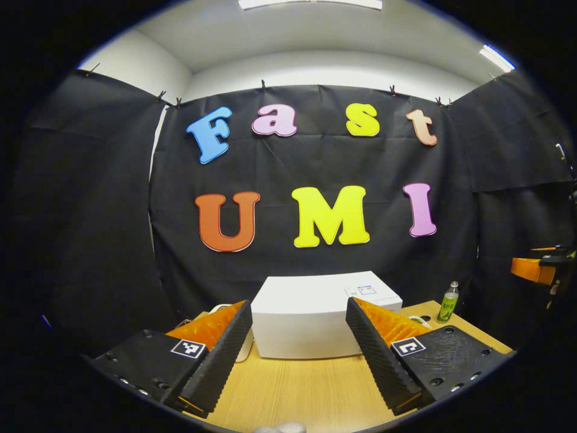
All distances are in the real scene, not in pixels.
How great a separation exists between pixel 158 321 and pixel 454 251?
1550mm

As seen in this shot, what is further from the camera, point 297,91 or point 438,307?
point 297,91

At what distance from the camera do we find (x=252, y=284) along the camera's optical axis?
30.23 inches

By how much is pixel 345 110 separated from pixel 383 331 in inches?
40.20

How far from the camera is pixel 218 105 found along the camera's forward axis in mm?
816

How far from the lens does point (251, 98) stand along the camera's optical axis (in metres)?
0.82

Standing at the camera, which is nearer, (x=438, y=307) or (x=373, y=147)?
(x=438, y=307)

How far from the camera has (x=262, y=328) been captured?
400 millimetres

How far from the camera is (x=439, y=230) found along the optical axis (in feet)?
2.38

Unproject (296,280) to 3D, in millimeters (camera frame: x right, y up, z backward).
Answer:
(25, -243, -609)

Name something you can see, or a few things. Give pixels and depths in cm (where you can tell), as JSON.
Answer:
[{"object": "wooden table", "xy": [303, 385]}, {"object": "white microwave", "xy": [303, 316], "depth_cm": 38.9}]

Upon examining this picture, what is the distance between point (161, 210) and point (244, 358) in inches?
30.02

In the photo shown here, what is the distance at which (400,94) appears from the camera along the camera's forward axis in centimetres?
79.3

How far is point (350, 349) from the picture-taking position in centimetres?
38.6

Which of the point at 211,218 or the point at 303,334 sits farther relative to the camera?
the point at 211,218

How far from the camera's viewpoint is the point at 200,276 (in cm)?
76.5

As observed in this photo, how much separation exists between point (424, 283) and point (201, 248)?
1077 mm

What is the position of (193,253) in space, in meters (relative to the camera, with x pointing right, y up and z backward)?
(-0.429, -0.184, -0.771)
